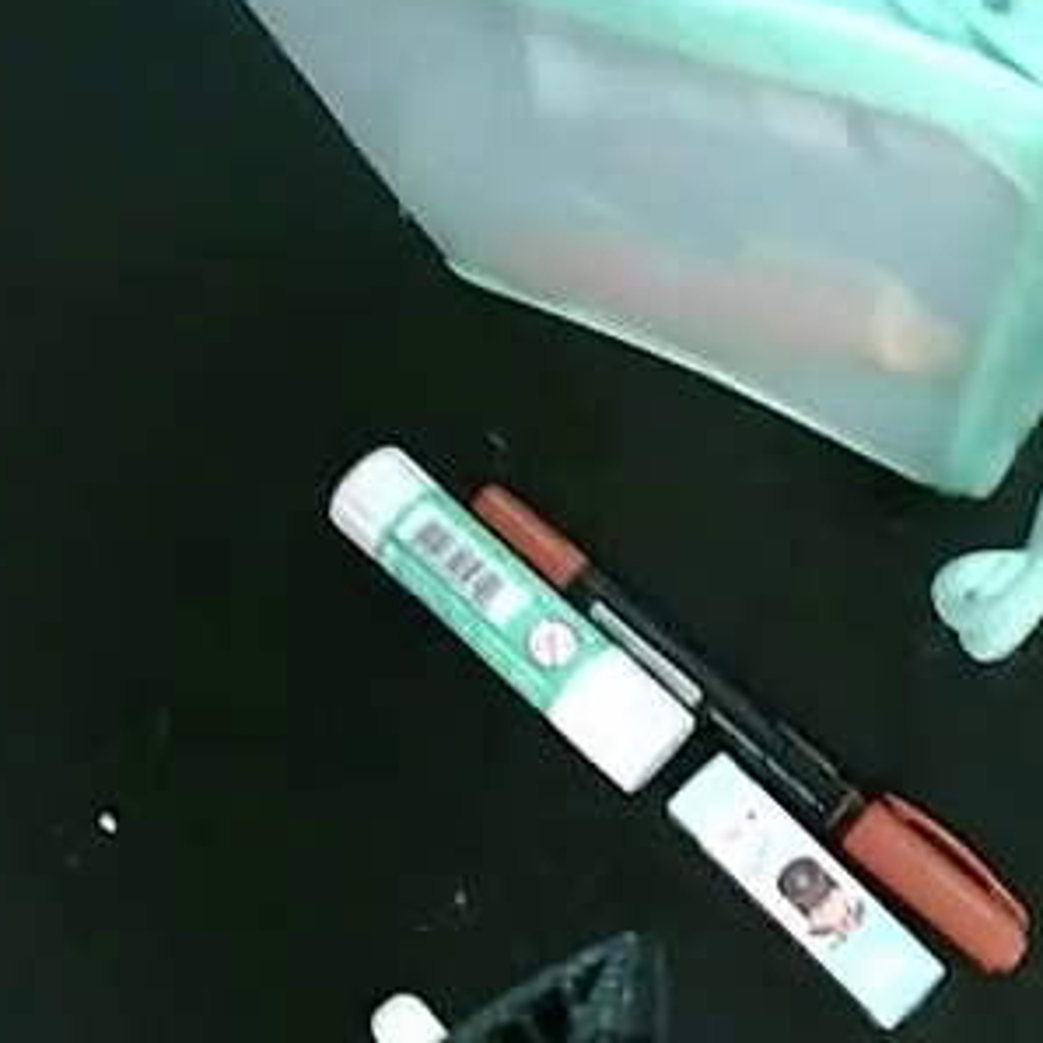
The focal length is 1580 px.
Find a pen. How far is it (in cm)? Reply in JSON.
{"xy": [887, 834], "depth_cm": 32.7}
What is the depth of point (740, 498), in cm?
34.6
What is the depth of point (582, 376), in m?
0.35
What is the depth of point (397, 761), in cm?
33.1
